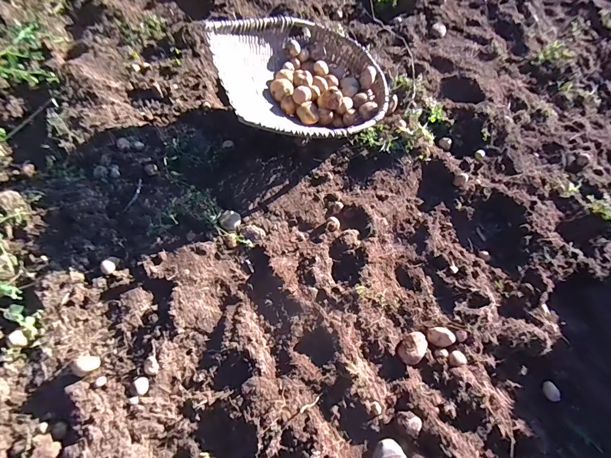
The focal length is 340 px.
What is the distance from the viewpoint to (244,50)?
3.520 feet

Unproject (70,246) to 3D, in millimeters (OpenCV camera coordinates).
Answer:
(-612, 45, 896)

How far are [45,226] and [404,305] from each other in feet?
3.266

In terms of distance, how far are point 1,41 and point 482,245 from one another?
1648mm

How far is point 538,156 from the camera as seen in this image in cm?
128.5

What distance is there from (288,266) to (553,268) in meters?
0.800

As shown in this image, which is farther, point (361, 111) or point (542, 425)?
point (361, 111)

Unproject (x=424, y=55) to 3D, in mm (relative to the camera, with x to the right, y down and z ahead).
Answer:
(506, -739, 1466)

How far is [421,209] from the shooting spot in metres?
1.128

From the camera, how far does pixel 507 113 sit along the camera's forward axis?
4.314 ft

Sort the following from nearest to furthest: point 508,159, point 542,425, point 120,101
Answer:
point 542,425, point 120,101, point 508,159

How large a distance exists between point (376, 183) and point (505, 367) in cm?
63.9

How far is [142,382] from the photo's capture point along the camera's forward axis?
2.627ft

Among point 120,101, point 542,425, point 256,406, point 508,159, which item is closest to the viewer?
point 256,406

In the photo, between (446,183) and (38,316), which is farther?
(446,183)

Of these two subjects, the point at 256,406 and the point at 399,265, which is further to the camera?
the point at 399,265

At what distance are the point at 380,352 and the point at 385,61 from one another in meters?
1.115

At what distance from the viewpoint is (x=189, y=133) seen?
3.666 feet

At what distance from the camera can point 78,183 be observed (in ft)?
3.234

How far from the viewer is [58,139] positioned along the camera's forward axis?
1.034m

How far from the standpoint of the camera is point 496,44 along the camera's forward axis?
1.544 meters

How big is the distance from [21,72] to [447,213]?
1.424 meters

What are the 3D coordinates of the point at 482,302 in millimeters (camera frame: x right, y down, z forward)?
(507, 210, 984)
